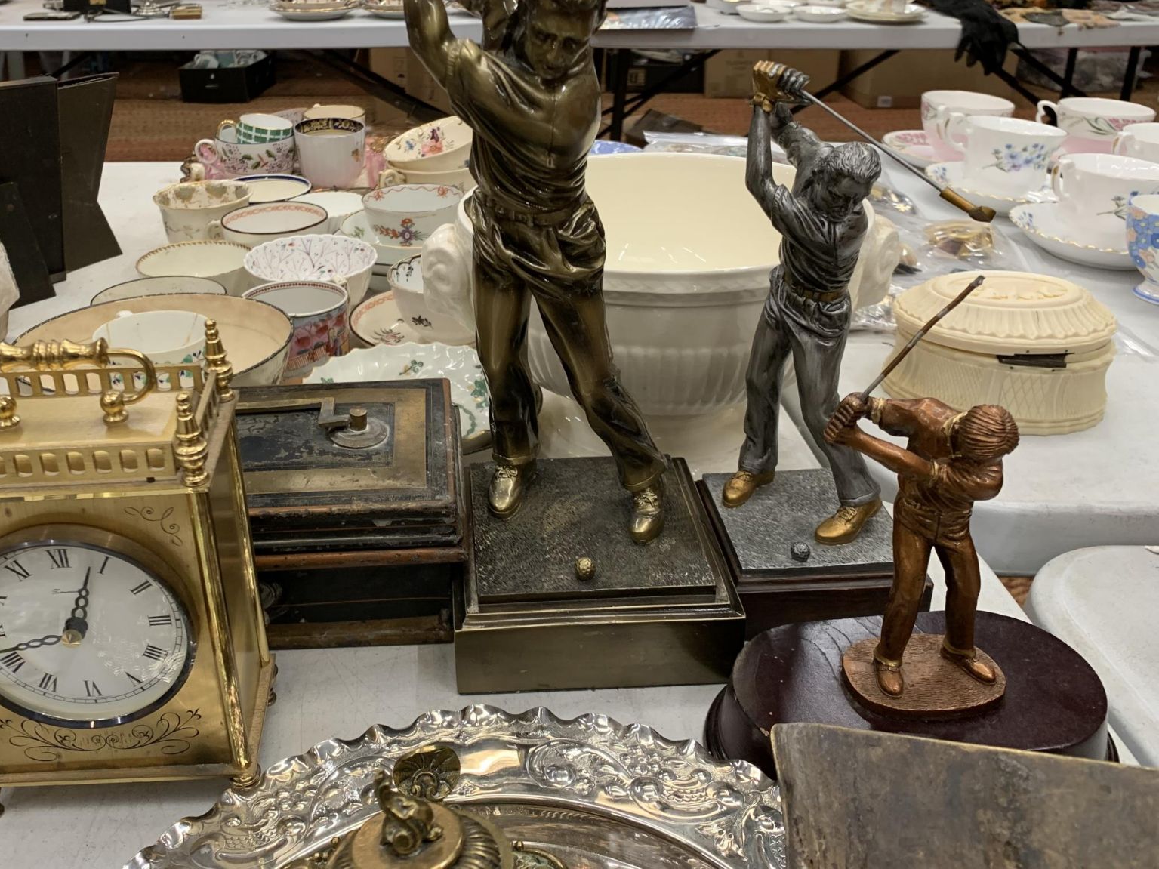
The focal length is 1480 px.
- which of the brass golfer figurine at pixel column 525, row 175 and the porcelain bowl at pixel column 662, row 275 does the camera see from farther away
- The porcelain bowl
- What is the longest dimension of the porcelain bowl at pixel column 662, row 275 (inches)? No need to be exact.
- About 10 in
